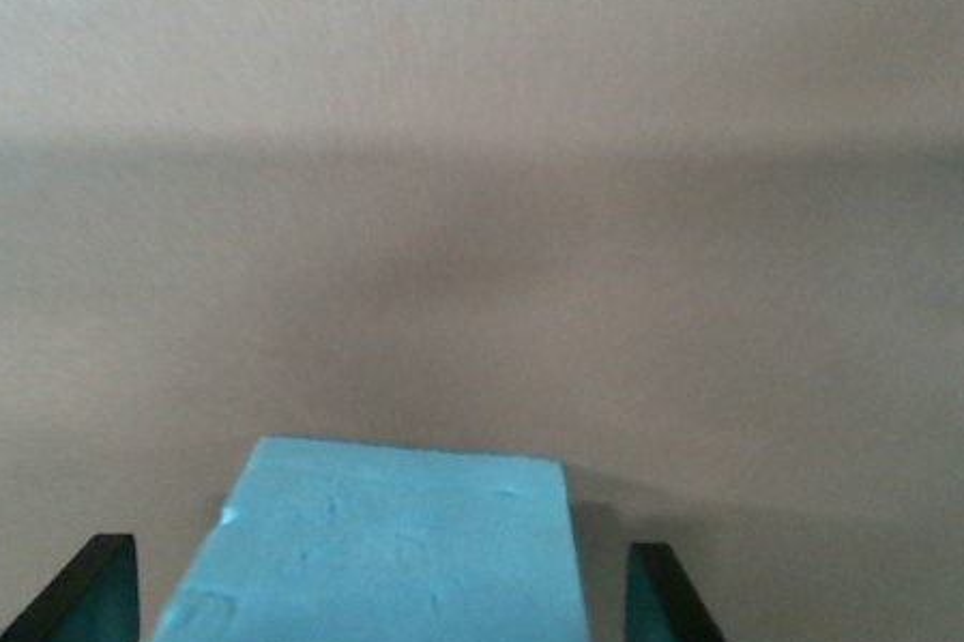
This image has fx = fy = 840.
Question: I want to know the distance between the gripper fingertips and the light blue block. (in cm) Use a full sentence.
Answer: Measured from the fingertips, the light blue block is 5.1 centimeters away.

